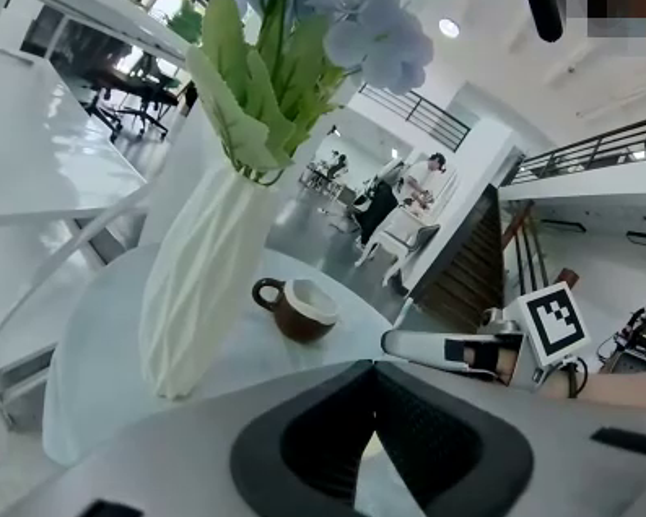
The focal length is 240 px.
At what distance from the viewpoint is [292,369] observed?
0.325 meters

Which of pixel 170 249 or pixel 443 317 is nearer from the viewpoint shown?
pixel 170 249

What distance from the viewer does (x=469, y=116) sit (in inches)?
178.67

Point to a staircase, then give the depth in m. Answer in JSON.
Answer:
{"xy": [459, 267], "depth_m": 2.844}

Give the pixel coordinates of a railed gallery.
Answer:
(617,142)

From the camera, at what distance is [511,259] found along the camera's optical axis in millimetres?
3131

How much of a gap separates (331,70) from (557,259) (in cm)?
482.5

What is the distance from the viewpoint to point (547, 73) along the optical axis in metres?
3.026

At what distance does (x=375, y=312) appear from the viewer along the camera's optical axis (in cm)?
61.5

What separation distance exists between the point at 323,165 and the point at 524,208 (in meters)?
4.384

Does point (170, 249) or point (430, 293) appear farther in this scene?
point (430, 293)

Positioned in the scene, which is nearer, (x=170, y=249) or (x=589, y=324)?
(x=170, y=249)

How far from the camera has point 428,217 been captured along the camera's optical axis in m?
2.804

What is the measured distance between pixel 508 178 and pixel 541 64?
9.089 feet

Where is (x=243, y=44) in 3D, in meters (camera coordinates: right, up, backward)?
(-0.041, 0.097, -0.091)

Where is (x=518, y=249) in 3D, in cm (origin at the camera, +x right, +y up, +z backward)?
(294.5, 9.8, -301.1)

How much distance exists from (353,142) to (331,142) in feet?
1.807

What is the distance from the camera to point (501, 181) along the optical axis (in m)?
4.754

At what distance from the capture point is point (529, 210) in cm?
326.8
